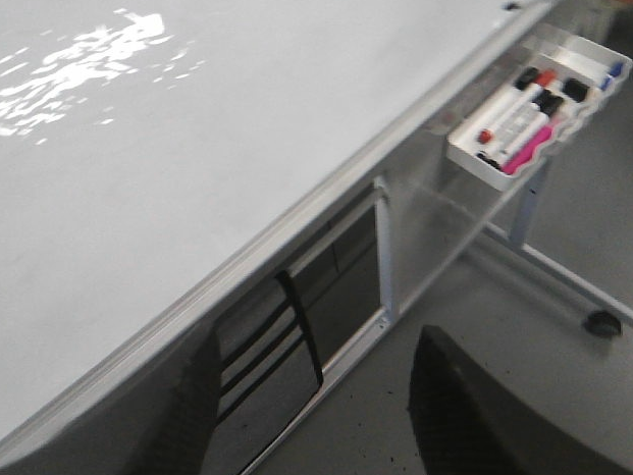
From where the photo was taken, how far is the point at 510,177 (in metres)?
0.530

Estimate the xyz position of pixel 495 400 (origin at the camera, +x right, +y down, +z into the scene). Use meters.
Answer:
(0.029, 0.027, 0.084)

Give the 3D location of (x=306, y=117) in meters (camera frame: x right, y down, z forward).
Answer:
(-0.007, -0.084, 0.348)

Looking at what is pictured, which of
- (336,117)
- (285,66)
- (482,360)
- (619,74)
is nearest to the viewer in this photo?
(285,66)

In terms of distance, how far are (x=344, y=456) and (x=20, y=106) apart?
0.954 metres

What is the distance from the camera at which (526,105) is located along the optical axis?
0.590 metres

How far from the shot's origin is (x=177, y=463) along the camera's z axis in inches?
3.37

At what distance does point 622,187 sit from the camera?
1351 millimetres

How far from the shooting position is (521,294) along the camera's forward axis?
1.216m

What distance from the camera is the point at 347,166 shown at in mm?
373

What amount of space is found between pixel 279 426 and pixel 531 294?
0.807 m

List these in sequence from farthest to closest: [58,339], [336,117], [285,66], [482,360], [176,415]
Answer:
[482,360] > [336,117] > [285,66] > [58,339] > [176,415]

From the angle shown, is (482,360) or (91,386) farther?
(482,360)

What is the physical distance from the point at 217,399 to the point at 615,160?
1.566 metres

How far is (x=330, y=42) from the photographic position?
0.348 meters

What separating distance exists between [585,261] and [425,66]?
103.4cm

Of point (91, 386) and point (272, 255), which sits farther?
point (272, 255)

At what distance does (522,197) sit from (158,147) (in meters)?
0.929

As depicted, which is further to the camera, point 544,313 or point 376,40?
point 544,313

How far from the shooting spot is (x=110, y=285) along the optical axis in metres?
0.299

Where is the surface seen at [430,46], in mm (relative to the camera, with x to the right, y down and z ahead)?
(91, -152, 397)

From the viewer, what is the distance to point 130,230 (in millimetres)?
299

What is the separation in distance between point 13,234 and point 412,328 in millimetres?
1018
